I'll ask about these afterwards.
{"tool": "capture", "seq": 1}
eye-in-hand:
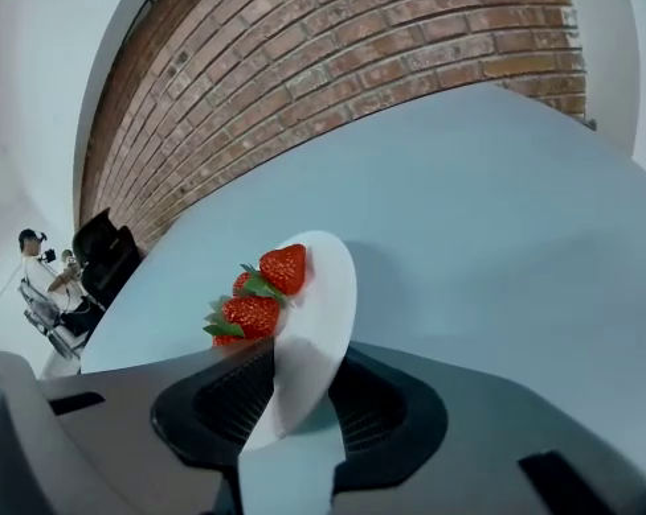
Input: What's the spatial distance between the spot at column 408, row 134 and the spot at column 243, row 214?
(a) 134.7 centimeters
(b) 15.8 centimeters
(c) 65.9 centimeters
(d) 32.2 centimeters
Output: d
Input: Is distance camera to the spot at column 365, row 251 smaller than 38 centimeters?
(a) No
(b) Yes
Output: b
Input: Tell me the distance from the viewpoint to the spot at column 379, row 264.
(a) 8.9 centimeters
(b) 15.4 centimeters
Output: b
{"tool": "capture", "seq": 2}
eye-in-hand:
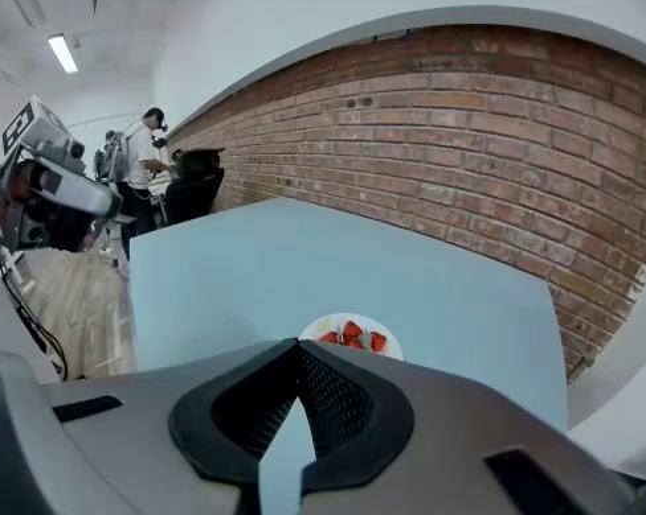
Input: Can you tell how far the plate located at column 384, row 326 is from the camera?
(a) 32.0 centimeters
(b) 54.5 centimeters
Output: a
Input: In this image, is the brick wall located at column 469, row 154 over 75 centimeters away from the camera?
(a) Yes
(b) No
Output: b
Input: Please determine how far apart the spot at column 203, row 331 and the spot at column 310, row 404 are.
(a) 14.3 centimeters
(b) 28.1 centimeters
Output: b
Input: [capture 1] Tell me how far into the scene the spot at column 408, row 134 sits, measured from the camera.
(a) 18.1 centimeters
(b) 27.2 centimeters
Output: b
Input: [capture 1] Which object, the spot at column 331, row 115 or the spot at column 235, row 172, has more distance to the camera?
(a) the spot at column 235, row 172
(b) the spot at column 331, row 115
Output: a
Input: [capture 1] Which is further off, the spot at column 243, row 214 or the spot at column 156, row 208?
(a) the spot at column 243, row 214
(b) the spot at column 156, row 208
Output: b
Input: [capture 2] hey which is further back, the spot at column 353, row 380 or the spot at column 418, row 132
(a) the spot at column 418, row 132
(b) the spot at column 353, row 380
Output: a
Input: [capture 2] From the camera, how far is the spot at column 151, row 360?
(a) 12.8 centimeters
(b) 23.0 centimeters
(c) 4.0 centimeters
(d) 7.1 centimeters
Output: b
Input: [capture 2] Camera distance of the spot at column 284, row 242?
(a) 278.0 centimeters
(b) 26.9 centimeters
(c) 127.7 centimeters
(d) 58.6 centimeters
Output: d
